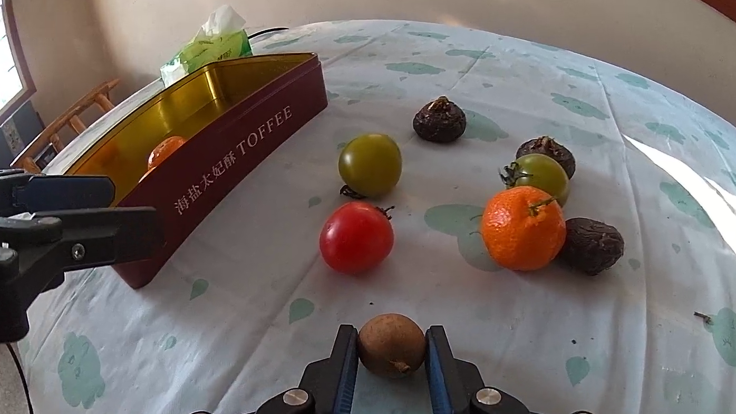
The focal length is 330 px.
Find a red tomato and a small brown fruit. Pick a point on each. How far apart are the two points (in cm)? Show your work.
Red tomato: at (355, 240), depth: about 13.9 cm
Small brown fruit: at (390, 342), depth: about 10.7 cm
Offset across the image: about 3.9 cm
Depth offset = 13.9 - 10.7 = 3.2 cm
Total distance = sqrt(offset across the image^2 + depth offset^2) = sqrt(3.9^2 + 3.2^2) = 5.0 cm
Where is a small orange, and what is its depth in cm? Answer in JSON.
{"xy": [522, 223], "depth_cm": 12.7}
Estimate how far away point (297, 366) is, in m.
0.126
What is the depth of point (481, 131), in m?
0.233
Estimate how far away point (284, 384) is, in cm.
12.1
